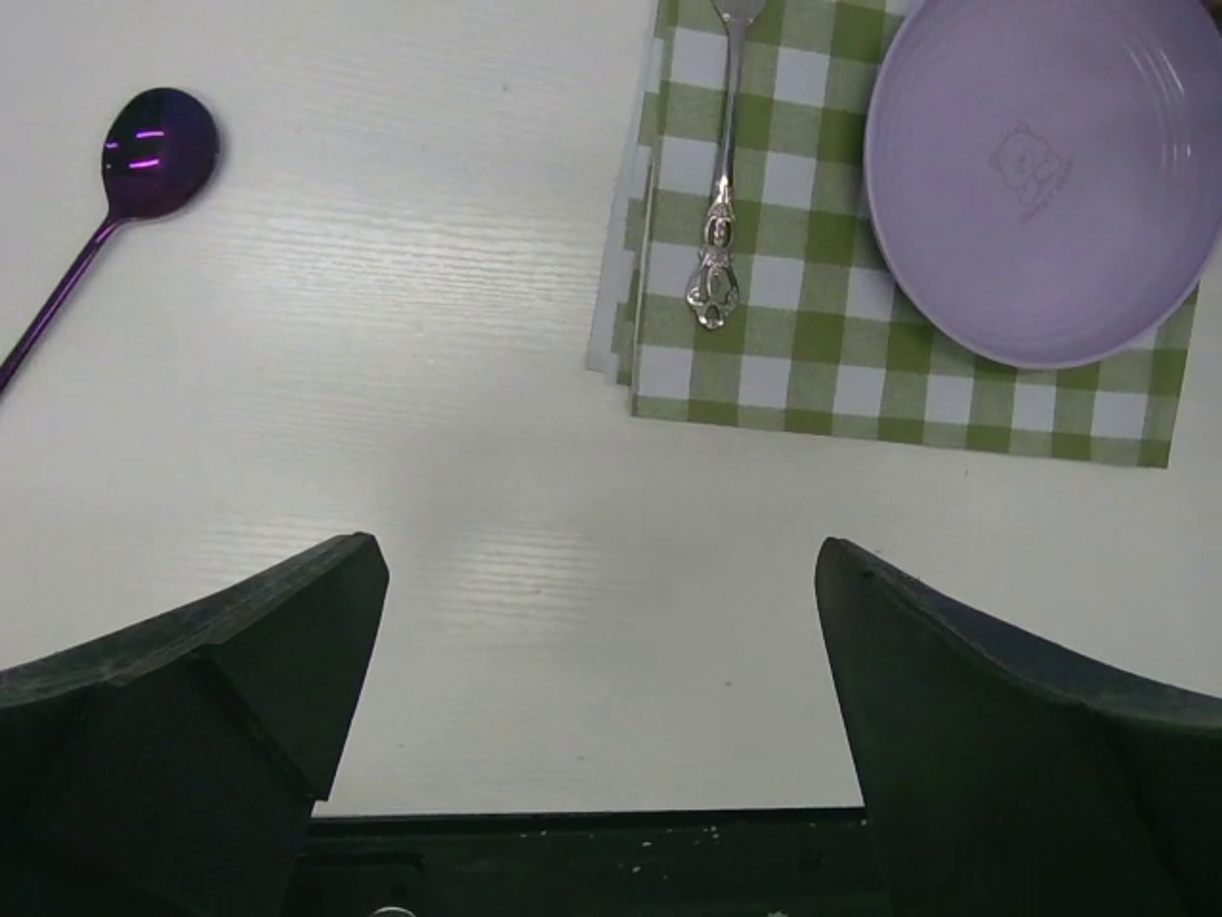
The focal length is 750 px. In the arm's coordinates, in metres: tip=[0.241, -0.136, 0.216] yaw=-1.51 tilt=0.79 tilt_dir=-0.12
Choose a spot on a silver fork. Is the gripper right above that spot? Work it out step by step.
Silver fork: at (715, 281)
Spot straight below the gripper: (535, 451)
Offset right in the picture ~ 0.085 m
Offset up in the picture ~ 0.080 m
Picture right, in the arm's axes = (cos(yaw), sin(yaw)) = (cos(-1.51), sin(-1.51)) = (0.061, -0.998)
Picture up, in the arm's axes = (-sin(yaw), cos(yaw)) = (0.998, 0.061)
Move = offset right * picture right + offset up * picture up = 0.085 * (0.061, -0.998) + 0.080 * (0.998, 0.061) = (0.085, -0.080) m
Goal = tip + move = (0.241, -0.136) + (0.085, -0.080) = (0.326, -0.216) m
Distance to move = sqrt(0.085**2 + (-0.080)**2) = 0.117 m
Lined up (within 0.02 m)? 0.117 >= 0.02, so no
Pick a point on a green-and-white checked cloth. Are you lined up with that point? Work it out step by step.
Green-and-white checked cloth: at (825, 352)
Spot straight below the gripper: (535, 451)
Offset right in the picture ~ 0.142 m
Offset up in the picture ~ 0.047 m
Picture right, in the arm's axes = (cos(yaw), sin(yaw)) = (cos(-1.51), sin(-1.51)) = (0.061, -0.998)
Picture up, in the arm's axes = (-sin(yaw), cos(yaw)) = (0.998, 0.061)
Move = offset right * picture right + offset up * picture up = 0.142 * (0.061, -0.998) + 0.047 * (0.998, 0.061) = (0.056, -0.139) m
Goal = tip + move = (0.241, -0.136) + (0.056, -0.139) = (0.297, -0.275) m
Distance to move = sqrt(0.056**2 + (-0.139)**2) = 0.150 m
Lined up (within 0.02 m)? 0.150 >= 0.02, so no
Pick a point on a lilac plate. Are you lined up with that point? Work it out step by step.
Lilac plate: at (1045, 132)
Spot straight below the gripper: (535, 451)
Offset right in the picture ~ 0.253 m
Offset up in the picture ~ 0.159 m
Picture right, in the arm's axes = (cos(yaw), sin(yaw)) = (cos(-1.51), sin(-1.51)) = (0.061, -0.998)
Picture up, in the arm's axes = (-sin(yaw), cos(yaw)) = (0.998, 0.061)
Move = offset right * picture right + offset up * picture up = 0.253 * (0.061, -0.998) + 0.159 * (0.998, 0.061) = (0.174, -0.243) m
Goal = tip + move = (0.241, -0.136) + (0.174, -0.243) = (0.415, -0.379) m
Distance to move = sqrt(0.174**2 + (-0.243)**2) = 0.299 m
Lined up (within 0.02 m)? 0.299 >= 0.02, so no
